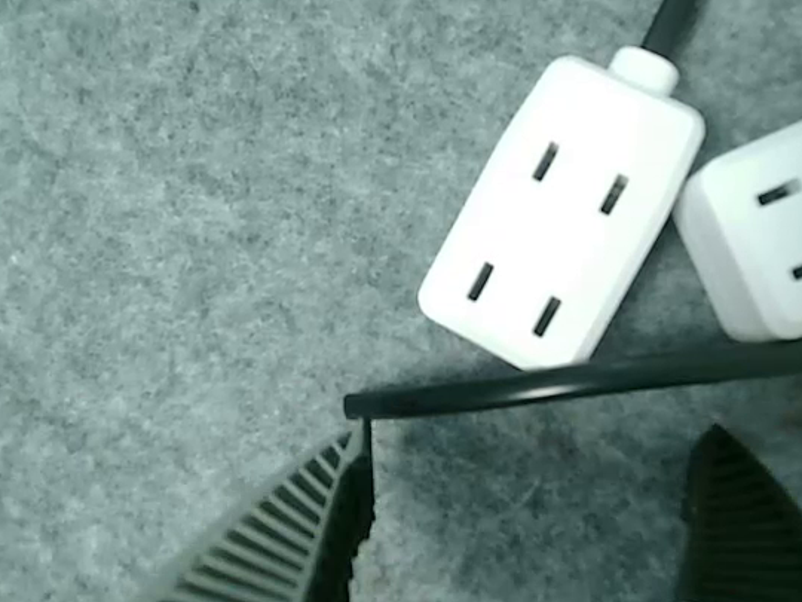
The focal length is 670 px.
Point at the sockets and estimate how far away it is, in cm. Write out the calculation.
Location: (560, 213)
Endpoints: (488, 350), (652, 53)
Size in pixels = √((652 − 488)² + (350 − 53)²) = 339 px
Actual size ≈ 5.6 cm
Distance = focal length × actual size ÷ size in pixels = 670 × 5.6 ÷ 339 = 11.1 cm
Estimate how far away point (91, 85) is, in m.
0.143
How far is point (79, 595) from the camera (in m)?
0.143
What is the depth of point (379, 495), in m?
0.131
